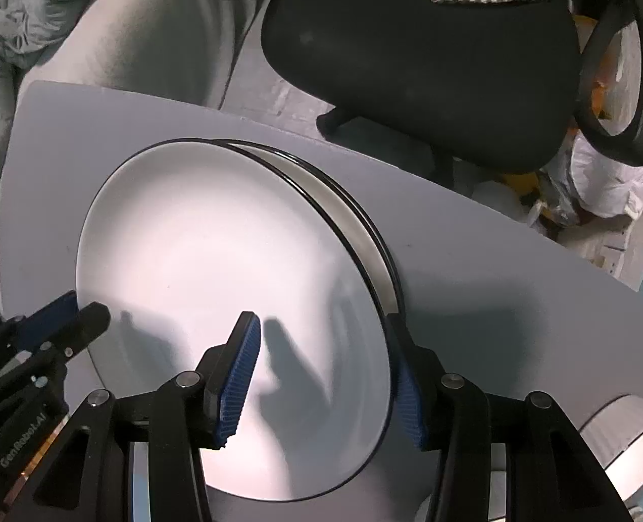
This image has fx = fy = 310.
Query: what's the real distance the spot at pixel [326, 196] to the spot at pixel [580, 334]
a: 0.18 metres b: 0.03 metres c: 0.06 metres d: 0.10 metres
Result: a
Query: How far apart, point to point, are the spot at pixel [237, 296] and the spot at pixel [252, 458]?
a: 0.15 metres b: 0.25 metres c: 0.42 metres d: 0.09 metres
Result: d
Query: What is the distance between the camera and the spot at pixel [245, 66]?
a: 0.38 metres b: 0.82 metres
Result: b
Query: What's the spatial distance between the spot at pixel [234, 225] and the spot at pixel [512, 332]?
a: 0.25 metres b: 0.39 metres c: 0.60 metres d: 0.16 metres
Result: d
